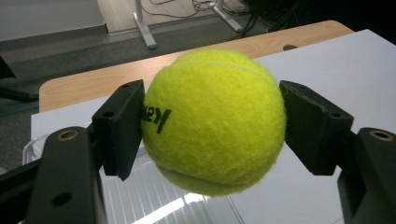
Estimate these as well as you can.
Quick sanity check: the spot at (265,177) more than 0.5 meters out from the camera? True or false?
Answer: False
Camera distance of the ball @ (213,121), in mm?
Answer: 79 millimeters
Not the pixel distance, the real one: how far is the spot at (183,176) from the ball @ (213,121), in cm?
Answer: 3.1 centimeters
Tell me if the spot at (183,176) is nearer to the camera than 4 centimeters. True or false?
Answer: False
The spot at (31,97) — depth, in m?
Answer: 1.134 meters
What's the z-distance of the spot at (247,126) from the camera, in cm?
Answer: 8.0 centimeters
